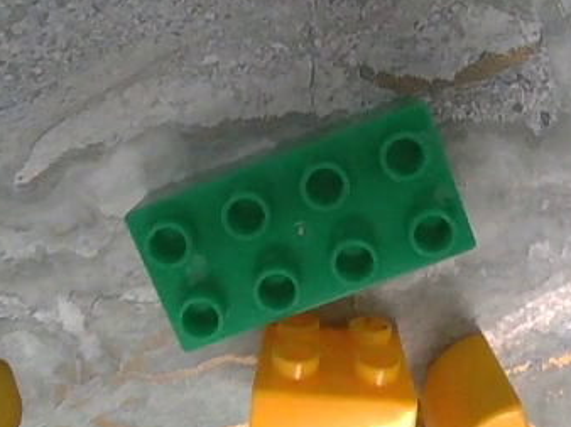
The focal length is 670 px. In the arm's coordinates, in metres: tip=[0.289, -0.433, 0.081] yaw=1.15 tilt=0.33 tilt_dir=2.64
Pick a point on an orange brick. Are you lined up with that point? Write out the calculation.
Orange brick: at (335, 400)
Where the gripper would land: (330, 296)
Error right in the picture ≈ 0.001 m
Error up in the picture ≈ -0.017 m
Picture right, in the arm's axes = (cos(yaw), sin(yaw)) = (cos(1.15), sin(1.15)) = (0.408, 0.913)
Picture up, in the arm's axes = (-sin(yaw), cos(yaw)) = (-0.913, 0.408)
Move = error right × picture right + error up × picture up = 0.001 × (0.408, 0.913) + (-0.017) × (-0.913, 0.408) = (0.016, -0.006) m
New position = tip + move = (0.289, -0.433) + (0.016, -0.006) = (0.305, -0.439) m
Length of the move = √(0.016² + (-0.006)²) = 0.017 m
Lined up (within 0.02 m)? 0.017 < 0.02, so yes
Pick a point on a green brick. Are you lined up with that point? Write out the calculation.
Green brick: at (304, 245)
Where the gripper would land: (330, 296)
Error right in the picture ≈ -0.004 m
Error up in the picture ≈ 0.010 m
Picture right, in the arm's axes = (cos(yaw), sin(yaw)) = (cos(1.15), sin(1.15)) = (0.408, 0.913)
Picture up, in the arm's axes = (-sin(yaw), cos(yaw)) = (-0.913, 0.408)
Move = error right × picture right + error up × picture up = -0.004 × (0.408, 0.913) + 0.010 × (-0.913, 0.408) = (-0.011, 0.000) m
New position = tip + move = (0.289, -0.433) + (-0.011, 0.000) = (0.278, -0.433) m
Length of the move = √((-0.011)² + 0.000²) = 0.011 m
Lined up (within 0.02 m)? 0.011 < 0.02, so yes
